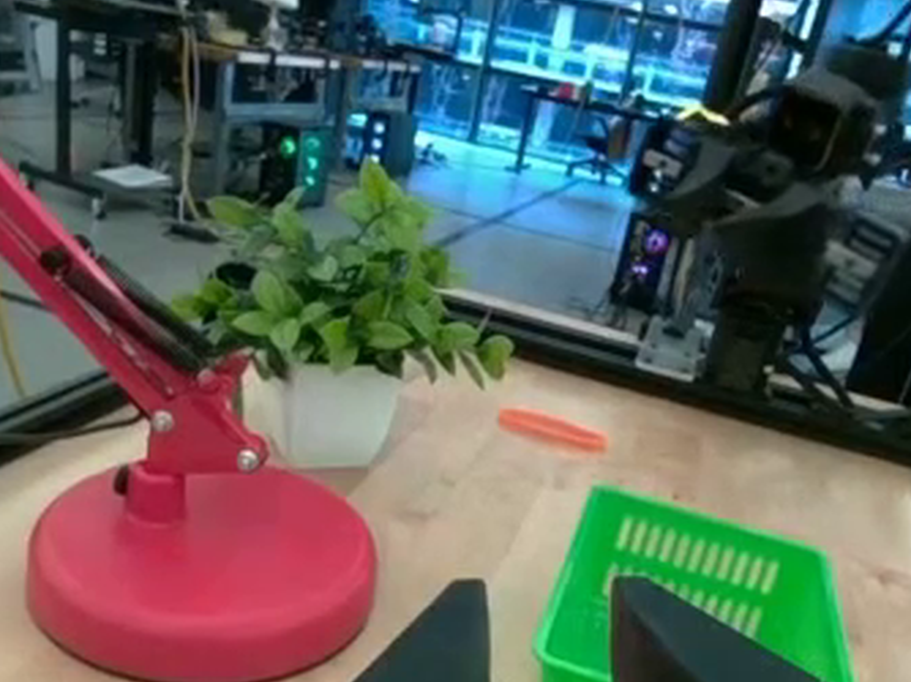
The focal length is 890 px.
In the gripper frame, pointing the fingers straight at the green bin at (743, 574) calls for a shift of 12.1 cm to the right and 14.1 cm down.
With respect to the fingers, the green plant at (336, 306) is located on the left.
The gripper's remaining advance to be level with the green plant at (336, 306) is 34.0 cm.
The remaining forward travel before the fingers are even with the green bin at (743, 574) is 27.5 cm.
